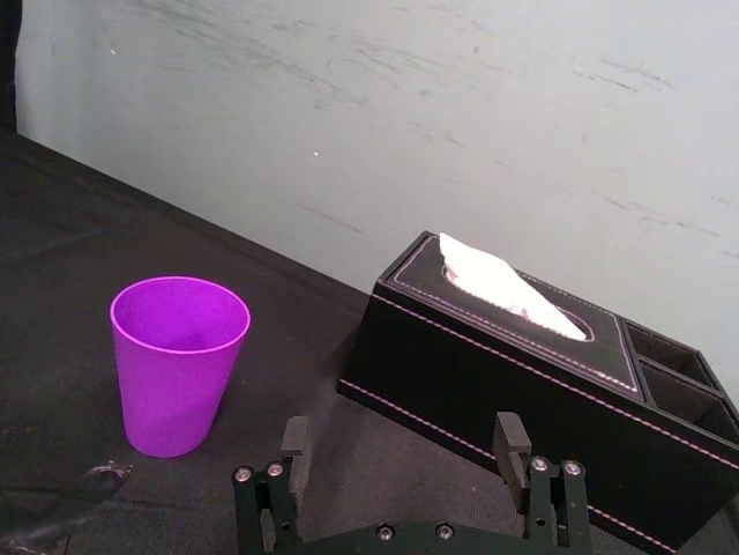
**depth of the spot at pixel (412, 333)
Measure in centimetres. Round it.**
29 centimetres

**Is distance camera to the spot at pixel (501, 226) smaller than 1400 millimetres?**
yes

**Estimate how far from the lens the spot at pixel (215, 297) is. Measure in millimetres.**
254 millimetres

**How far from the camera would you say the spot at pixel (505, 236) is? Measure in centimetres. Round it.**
64 centimetres

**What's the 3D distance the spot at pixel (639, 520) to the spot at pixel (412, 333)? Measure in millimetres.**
182 millimetres

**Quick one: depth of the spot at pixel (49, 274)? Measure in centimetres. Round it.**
34 centimetres

